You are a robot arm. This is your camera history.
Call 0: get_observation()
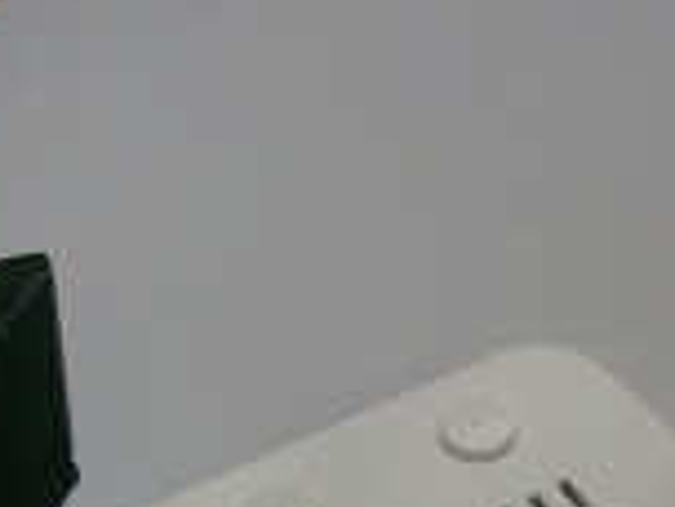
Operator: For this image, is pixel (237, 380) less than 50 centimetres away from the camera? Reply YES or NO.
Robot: YES
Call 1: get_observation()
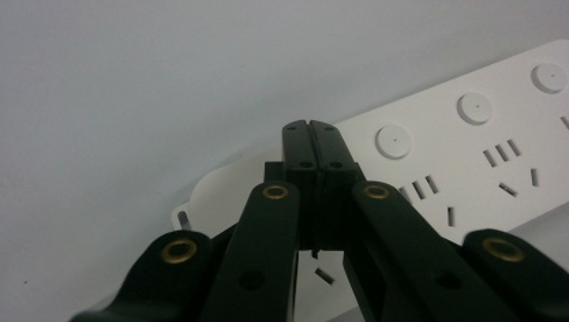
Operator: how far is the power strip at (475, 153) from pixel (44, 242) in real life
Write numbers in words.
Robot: twenty centimetres
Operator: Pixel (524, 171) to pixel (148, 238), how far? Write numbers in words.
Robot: seventeen centimetres
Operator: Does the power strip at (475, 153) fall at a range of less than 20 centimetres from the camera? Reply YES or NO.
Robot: YES
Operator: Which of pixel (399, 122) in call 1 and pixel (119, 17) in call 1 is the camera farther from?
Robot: pixel (119, 17) in call 1
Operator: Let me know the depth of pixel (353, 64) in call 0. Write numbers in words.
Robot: thirty-nine centimetres
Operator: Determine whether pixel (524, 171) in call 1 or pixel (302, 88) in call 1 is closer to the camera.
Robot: pixel (524, 171) in call 1
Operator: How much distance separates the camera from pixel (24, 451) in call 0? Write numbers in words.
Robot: ten centimetres
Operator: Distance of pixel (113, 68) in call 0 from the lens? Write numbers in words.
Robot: forty-two centimetres
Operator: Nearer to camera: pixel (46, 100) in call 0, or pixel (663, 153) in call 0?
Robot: pixel (663, 153) in call 0
